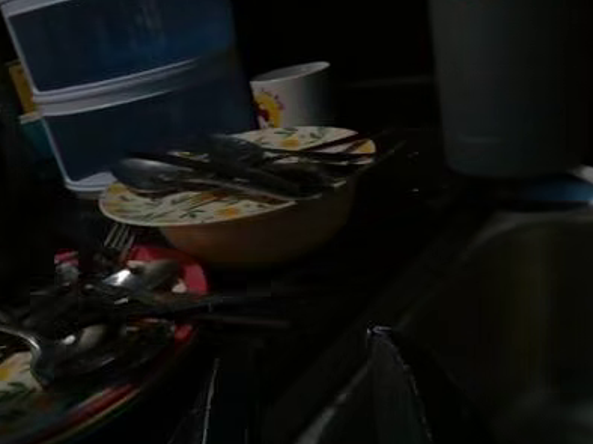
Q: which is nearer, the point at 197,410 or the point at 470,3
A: The point at 197,410
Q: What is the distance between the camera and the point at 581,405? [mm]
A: Around 472 mm
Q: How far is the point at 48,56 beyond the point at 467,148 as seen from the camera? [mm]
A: Around 126 mm
